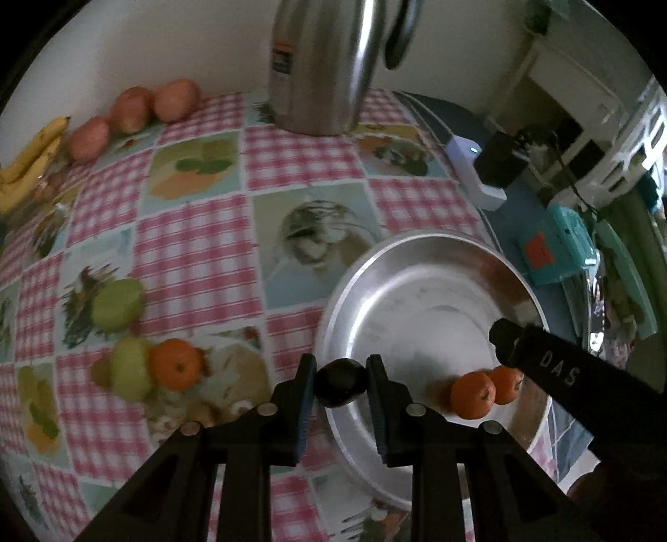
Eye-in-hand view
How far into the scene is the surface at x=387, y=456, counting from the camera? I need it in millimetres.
Around 64 millimetres.
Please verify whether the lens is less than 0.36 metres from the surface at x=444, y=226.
yes
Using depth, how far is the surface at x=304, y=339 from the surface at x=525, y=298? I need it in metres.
Around 0.217 metres, point to point.
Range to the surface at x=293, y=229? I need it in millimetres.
It's about 220 millimetres away.
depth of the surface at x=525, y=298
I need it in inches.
Close to 8.2 inches.
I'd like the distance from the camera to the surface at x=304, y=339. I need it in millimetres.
It's roughly 191 millimetres from the lens.
